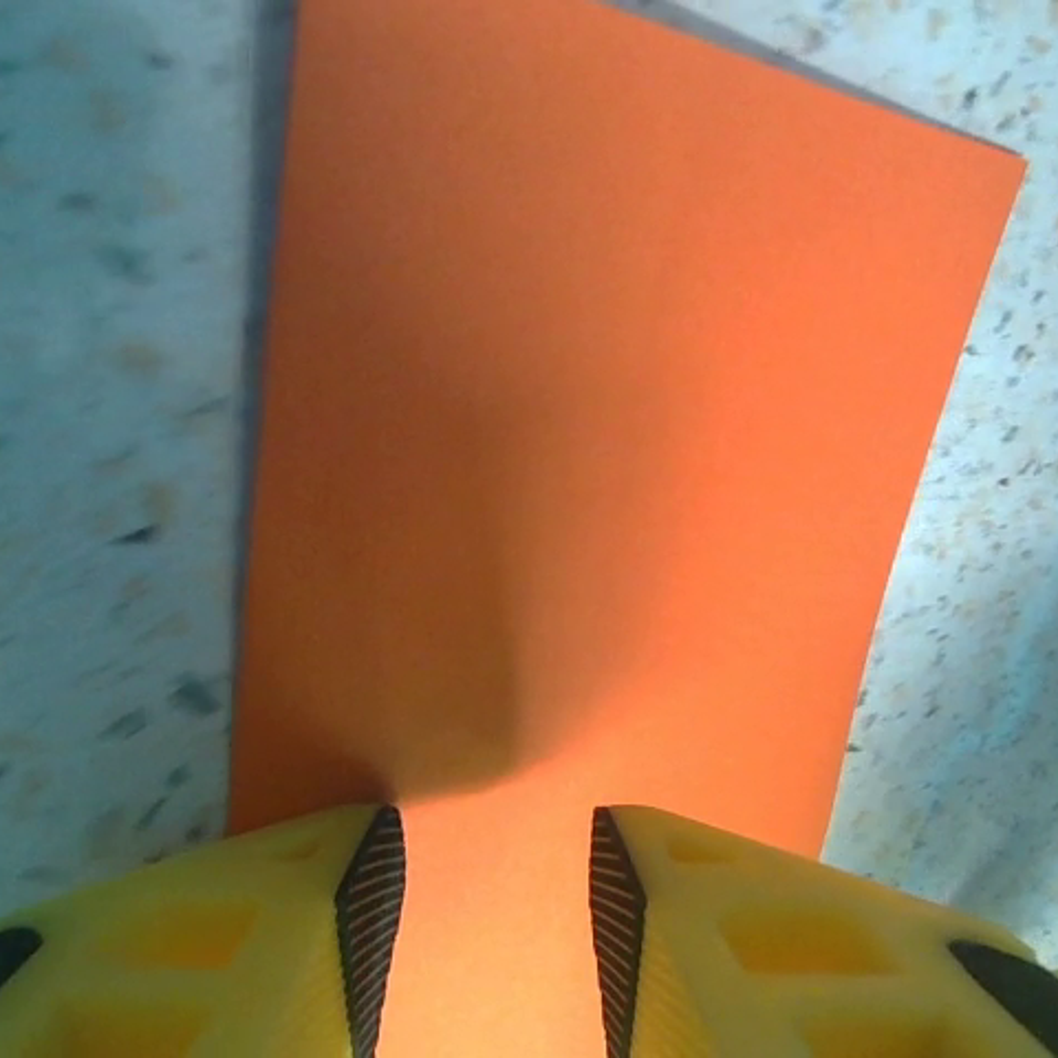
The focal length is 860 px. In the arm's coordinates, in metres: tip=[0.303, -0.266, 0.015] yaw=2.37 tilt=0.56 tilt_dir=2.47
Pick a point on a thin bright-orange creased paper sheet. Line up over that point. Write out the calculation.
Thin bright-orange creased paper sheet: pixel (627, 292)
Going straight down, the gripper lands at: (467, 815)
Offset right in the image ≈ 0.019 m
Offset up in the image ≈ 0.056 m
Image right, in the arm's axes = (cos(yaw), sin(yaw)) = (cos(2.37), sin(2.37)) = (-0.717, 0.697)
Image up, in the arm's axes = (-sin(yaw), cos(yaw)) = (-0.697, -0.717)
Move = offset right * image right + offset up * image up = 0.019 * (-0.717, 0.697) + 0.056 * (-0.697, -0.717) = (-0.053, -0.027) m
Goal = tip + move = (0.303, -0.266) + (-0.053, -0.027) = (0.250, -0.293) m
Length of the move = sqrt((-0.053)^2 + (-0.027)^2) = 0.059 m
Lined up before the move (within 0.02 m)? 0.059 >= 0.02, so no
